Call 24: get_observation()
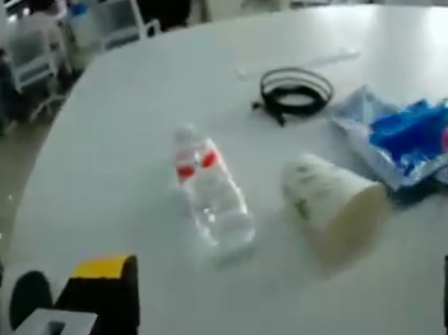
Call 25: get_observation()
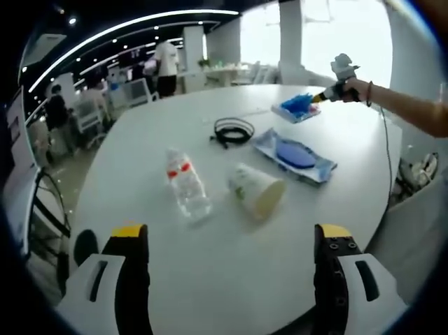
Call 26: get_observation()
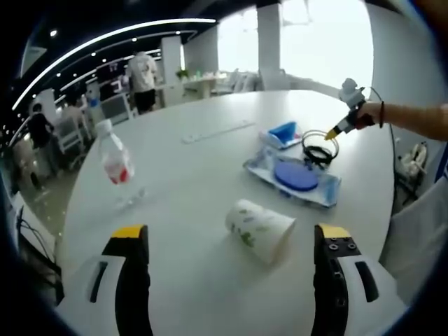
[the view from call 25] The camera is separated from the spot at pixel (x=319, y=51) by one thousand six hundred eight millimetres.
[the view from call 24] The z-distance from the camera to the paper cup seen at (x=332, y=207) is one hundred ninety-three millimetres.
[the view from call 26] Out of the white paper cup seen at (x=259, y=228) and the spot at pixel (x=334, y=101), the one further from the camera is the spot at pixel (x=334, y=101).
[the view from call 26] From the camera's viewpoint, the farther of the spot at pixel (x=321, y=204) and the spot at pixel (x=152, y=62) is the spot at pixel (x=152, y=62).
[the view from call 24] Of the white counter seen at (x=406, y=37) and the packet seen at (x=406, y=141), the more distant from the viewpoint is the white counter.
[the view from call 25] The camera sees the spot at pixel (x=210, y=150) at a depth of three hundred seventy-six millimetres.
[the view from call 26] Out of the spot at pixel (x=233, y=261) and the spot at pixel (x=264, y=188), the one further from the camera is the spot at pixel (x=264, y=188).
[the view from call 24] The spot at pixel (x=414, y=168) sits two hundred thirty millimetres from the camera.
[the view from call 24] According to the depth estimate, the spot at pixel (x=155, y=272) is two hundred forty-one millimetres from the camera.
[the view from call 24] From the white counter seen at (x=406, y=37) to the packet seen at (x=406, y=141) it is six hundred eleven millimetres.
